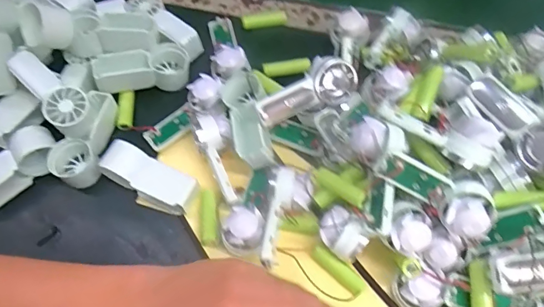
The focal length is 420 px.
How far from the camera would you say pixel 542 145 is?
32.1cm

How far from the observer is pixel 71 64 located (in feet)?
1.44

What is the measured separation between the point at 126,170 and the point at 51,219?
0.309ft

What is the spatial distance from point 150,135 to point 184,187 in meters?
0.08

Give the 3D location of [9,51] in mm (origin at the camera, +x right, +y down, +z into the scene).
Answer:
(-247, -96, 400)

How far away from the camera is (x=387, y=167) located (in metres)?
0.32

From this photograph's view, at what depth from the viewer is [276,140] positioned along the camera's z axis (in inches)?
16.22

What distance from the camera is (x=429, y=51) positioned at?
427 millimetres

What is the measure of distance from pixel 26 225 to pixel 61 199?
0.04m

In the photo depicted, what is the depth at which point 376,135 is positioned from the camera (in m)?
0.33

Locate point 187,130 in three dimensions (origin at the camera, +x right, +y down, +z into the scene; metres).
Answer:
(-0.085, -0.023, 0.429)

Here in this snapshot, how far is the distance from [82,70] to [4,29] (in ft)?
0.24

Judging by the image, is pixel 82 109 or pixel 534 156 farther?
pixel 82 109

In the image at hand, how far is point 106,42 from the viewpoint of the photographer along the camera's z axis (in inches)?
16.83

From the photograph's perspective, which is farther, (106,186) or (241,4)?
(241,4)

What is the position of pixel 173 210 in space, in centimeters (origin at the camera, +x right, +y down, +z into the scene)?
(-9.0, 5.2, 38.7)

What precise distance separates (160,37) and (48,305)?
0.924ft

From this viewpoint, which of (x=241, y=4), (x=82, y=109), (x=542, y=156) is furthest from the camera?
(x=241, y=4)

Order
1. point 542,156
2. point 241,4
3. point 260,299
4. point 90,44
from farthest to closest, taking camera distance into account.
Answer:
point 241,4 > point 90,44 > point 542,156 > point 260,299

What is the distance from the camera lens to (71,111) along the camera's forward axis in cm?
38.8

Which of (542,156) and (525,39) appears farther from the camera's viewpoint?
(525,39)

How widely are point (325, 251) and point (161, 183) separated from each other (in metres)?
0.16

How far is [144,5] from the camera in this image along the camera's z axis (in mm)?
474
